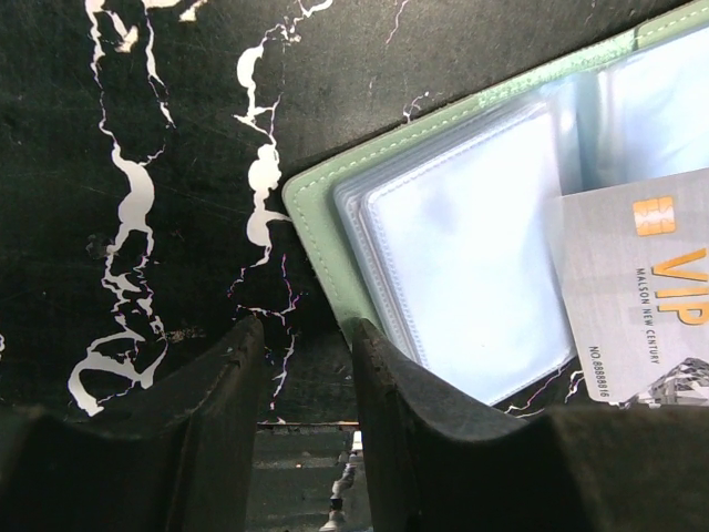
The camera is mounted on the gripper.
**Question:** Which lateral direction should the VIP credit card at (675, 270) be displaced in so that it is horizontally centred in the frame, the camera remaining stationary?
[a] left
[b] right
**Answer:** [a] left

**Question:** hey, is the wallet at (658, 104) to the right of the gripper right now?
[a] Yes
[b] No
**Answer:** [a] Yes

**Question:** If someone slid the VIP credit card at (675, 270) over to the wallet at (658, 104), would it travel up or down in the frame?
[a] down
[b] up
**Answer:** [b] up

